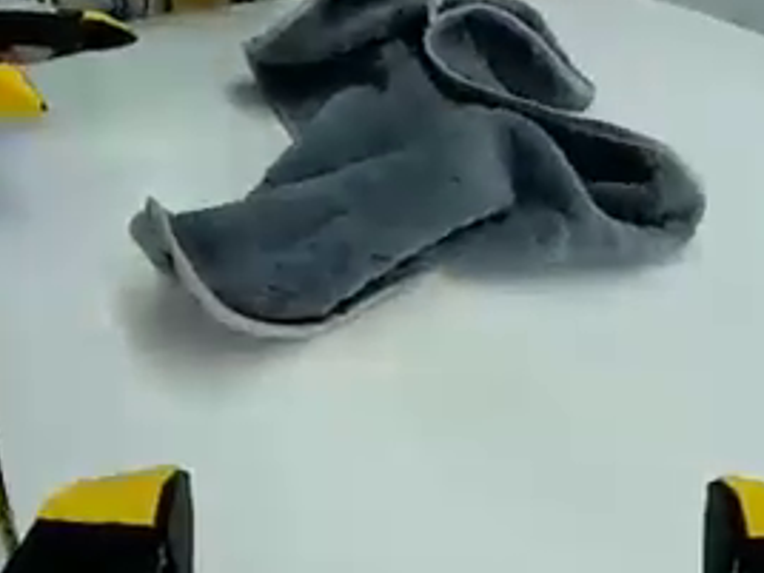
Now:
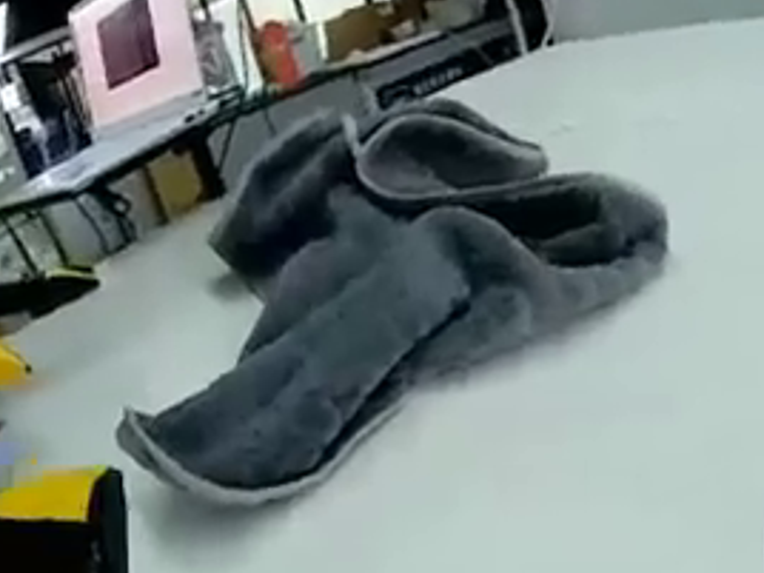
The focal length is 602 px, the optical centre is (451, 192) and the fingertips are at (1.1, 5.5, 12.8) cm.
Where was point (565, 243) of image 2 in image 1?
[609, 191]
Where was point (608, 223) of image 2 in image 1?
[654, 191]
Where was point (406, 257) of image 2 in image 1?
[467, 145]
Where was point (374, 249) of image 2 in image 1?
[424, 121]
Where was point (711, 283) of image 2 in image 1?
[723, 283]
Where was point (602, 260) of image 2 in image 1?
[637, 222]
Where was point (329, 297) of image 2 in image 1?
[374, 153]
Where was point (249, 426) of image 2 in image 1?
[272, 257]
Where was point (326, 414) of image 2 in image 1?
[355, 271]
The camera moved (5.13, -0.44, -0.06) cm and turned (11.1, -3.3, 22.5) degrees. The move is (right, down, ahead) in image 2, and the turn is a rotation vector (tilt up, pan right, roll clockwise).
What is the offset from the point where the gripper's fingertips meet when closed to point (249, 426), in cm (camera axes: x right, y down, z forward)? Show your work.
Match in image 1: (272, 257)
Lens distortion: too large to triangulate
Depth by eye ≈ 23.5 cm
Right of the camera ≈ -8.7 cm
Down from the camera ≈ 10.1 cm
From the fingertips = (right, down, depth) - fingertips = (-8.7, 10.1, 23.5) - (1.1, 5.5, 12.8) = (-9.8, 4.6, 10.7) cm
Between the fingers? no
